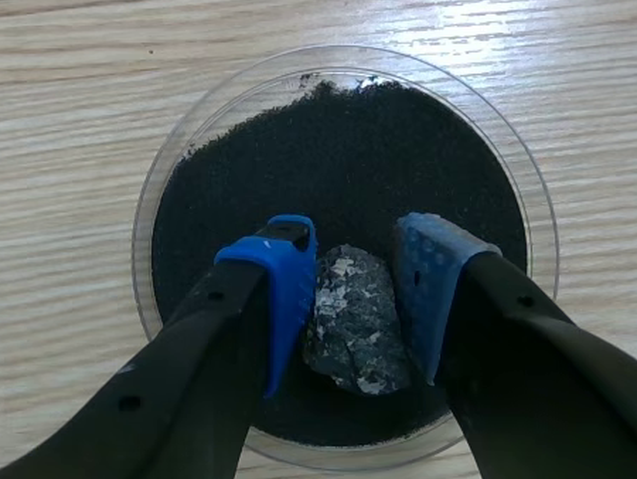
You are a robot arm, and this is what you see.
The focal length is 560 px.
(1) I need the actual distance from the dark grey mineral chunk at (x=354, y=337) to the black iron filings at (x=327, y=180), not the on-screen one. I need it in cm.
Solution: 4 centimetres
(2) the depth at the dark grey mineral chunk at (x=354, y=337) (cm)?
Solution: 14 centimetres
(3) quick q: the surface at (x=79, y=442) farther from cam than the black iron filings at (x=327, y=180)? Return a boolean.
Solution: false
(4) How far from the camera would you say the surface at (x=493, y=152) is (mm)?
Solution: 136 millimetres
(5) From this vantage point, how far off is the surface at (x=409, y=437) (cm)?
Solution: 13 centimetres
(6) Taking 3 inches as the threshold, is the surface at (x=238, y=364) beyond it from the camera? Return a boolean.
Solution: true
